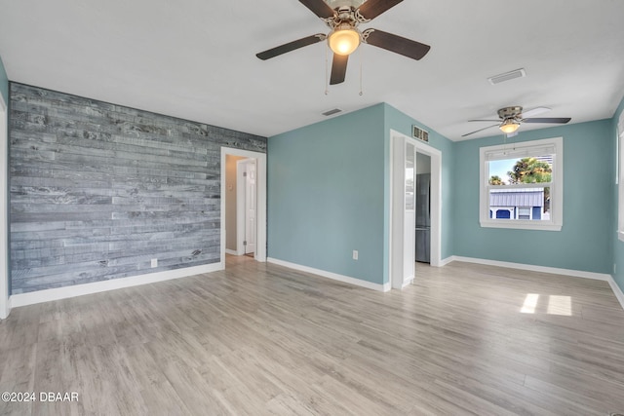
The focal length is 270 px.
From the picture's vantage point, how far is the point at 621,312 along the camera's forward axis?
118 inches

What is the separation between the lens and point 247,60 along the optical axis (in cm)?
258

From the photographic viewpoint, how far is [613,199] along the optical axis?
12.9ft

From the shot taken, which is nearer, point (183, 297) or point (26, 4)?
point (26, 4)

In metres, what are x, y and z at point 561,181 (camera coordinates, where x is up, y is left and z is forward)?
(0.46, -4.33, 4.62)

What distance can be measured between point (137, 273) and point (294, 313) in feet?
8.58

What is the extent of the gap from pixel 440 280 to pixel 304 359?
3.05 meters

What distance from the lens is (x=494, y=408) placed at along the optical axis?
5.14ft

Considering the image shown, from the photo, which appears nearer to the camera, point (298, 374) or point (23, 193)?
point (298, 374)

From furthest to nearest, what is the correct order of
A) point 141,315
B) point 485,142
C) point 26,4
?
point 485,142
point 141,315
point 26,4

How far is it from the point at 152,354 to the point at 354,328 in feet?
5.73

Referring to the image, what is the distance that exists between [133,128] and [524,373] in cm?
516

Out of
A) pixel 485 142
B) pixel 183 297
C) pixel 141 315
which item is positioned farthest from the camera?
pixel 485 142

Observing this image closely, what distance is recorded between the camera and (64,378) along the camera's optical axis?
71.9 inches

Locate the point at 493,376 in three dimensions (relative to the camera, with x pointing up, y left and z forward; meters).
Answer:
(-1.18, -1.27, 1.86)

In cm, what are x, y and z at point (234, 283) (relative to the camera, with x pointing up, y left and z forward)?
(-115, 118, 406)

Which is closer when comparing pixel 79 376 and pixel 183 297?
pixel 79 376

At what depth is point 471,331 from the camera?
2531mm

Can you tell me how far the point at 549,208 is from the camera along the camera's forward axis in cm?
479

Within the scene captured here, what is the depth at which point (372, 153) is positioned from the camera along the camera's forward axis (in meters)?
3.76

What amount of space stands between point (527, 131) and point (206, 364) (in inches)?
242

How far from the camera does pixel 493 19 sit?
195cm

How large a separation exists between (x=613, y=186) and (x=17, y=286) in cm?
803
